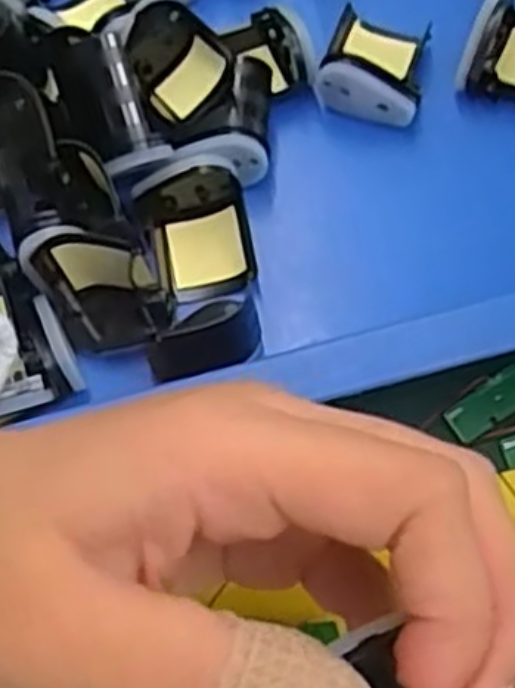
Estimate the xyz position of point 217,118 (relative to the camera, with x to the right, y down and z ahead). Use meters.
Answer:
(-0.013, -0.075, 0.322)

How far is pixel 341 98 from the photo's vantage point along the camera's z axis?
1.097 ft

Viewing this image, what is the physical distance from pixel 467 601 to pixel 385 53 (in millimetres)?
256

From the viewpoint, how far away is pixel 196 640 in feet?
0.446

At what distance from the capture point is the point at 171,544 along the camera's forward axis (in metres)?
0.151

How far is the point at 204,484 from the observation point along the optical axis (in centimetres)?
14.5

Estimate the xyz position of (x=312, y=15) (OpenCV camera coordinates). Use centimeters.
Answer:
(2.2, -12.7, 37.1)

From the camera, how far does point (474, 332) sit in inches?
10.52

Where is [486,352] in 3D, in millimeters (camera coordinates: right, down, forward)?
(66, 3, 266)

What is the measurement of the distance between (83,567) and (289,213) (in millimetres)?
212

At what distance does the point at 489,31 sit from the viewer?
0.326 meters

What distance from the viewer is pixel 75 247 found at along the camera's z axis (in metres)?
0.288

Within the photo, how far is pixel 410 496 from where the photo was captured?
139mm

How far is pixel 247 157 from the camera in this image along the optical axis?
319 millimetres
